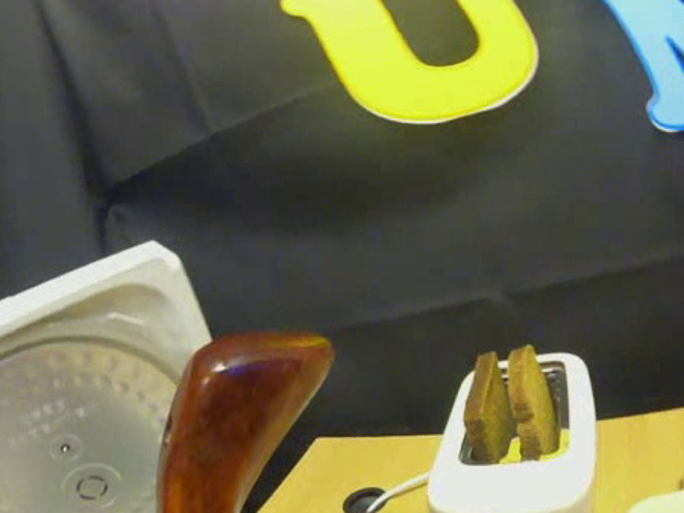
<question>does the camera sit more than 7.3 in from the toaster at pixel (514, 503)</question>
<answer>Yes</answer>
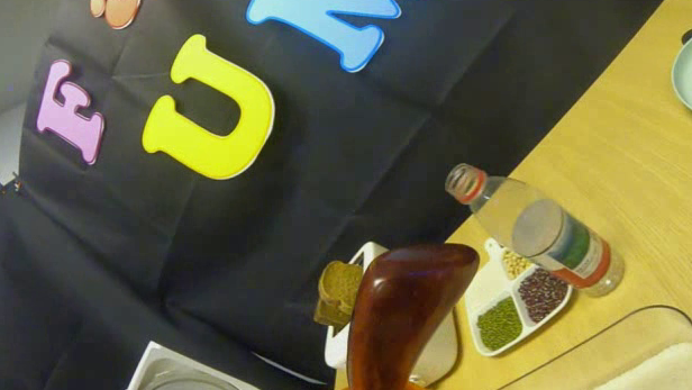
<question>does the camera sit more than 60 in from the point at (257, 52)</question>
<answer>No</answer>
